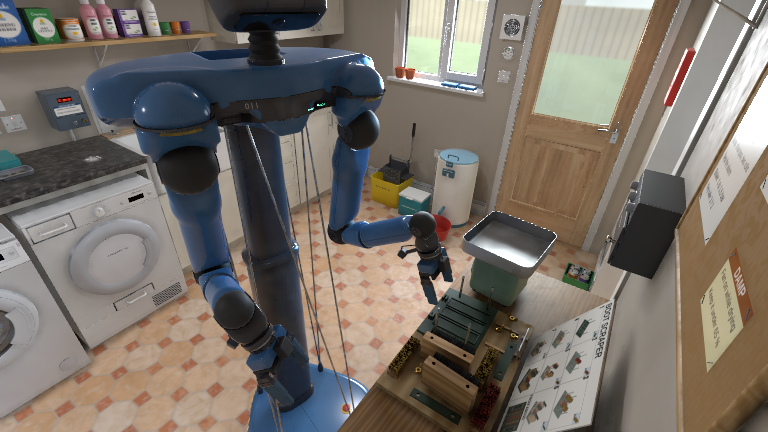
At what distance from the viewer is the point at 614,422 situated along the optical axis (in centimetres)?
80.6

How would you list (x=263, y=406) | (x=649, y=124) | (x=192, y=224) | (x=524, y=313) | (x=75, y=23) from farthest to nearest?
(x=649, y=124)
(x=75, y=23)
(x=263, y=406)
(x=524, y=313)
(x=192, y=224)

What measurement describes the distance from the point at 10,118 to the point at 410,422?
2600mm

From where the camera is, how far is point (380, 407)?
3.286 feet

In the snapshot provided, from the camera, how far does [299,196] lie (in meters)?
3.376

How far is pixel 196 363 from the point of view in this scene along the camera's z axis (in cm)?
206.8

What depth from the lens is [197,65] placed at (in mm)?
752

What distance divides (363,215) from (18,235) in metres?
2.314

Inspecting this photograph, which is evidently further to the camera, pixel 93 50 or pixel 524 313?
pixel 93 50

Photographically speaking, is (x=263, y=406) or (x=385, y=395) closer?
(x=385, y=395)

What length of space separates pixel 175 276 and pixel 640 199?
8.343ft

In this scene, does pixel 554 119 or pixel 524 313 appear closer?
pixel 524 313

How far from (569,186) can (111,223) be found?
10.318 ft

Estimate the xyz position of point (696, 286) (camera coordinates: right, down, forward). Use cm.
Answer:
(50.2, 11.3, 59.1)

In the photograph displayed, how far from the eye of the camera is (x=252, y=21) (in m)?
0.683

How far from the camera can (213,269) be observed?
0.962m

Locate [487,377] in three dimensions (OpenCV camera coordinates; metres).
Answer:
(0.296, 0.462, 1.051)

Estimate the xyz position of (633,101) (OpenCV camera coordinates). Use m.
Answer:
(1.702, -0.781, 2.509)

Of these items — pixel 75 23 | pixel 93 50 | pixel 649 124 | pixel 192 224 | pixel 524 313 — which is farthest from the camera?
pixel 649 124

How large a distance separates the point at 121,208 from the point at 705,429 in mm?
2409

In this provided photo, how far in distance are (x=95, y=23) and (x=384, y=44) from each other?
2142 mm

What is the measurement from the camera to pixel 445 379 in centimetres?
97.0

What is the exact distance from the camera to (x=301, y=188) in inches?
131.73
